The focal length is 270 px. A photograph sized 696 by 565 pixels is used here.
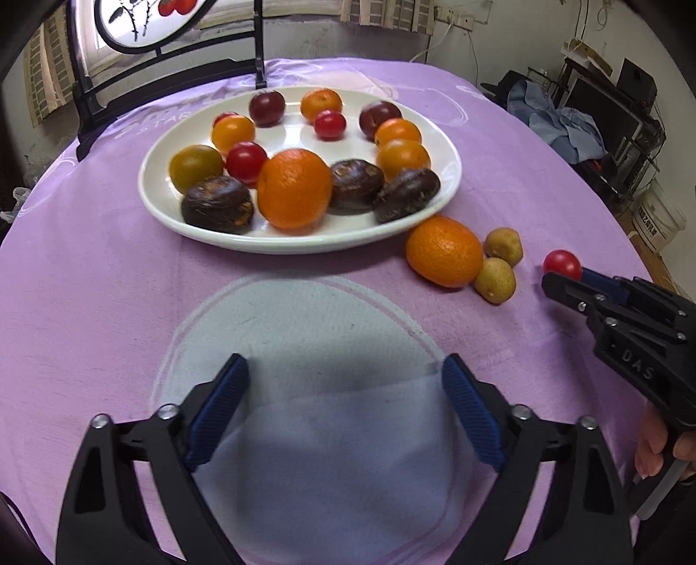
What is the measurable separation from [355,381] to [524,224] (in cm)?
18.9

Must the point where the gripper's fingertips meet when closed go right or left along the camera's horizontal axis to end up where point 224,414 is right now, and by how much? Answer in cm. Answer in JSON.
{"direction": "left", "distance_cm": 4.4}

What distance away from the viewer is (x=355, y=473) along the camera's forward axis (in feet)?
0.31

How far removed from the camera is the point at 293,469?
94mm

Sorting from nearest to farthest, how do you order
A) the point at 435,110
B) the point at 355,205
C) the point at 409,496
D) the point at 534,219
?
the point at 409,496 → the point at 355,205 → the point at 534,219 → the point at 435,110

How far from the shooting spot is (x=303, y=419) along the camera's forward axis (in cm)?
10.7

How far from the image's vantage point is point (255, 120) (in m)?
0.22

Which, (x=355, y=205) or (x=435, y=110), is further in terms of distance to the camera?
(x=435, y=110)

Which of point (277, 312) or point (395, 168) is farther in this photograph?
point (395, 168)

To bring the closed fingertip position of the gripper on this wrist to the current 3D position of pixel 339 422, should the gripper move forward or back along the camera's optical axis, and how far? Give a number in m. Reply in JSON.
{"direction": "back", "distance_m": 0.023}

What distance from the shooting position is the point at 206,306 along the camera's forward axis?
13.2cm

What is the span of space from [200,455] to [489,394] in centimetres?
9.7

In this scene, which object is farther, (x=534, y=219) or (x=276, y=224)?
(x=534, y=219)

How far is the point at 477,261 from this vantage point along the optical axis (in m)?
0.13

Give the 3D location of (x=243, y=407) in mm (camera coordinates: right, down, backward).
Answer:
(-46, 55, -107)

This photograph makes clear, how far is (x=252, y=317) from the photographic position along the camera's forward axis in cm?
13.1

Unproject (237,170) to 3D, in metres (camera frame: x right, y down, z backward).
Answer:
(-0.071, -0.077, -0.157)

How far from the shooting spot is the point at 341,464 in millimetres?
97

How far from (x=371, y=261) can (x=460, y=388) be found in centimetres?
8.8

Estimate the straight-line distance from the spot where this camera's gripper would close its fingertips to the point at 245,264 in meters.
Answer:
0.08

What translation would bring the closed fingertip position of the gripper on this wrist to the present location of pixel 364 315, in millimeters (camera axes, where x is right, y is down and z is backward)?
(11, -20, -7)

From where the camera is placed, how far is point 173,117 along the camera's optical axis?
0.26 meters

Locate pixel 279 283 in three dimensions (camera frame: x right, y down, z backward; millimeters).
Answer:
(-35, -2, -143)

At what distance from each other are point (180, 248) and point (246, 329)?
77 mm

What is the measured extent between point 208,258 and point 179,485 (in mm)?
131

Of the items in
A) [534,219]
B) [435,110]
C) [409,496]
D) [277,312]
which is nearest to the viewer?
[409,496]

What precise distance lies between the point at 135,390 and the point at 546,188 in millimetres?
395
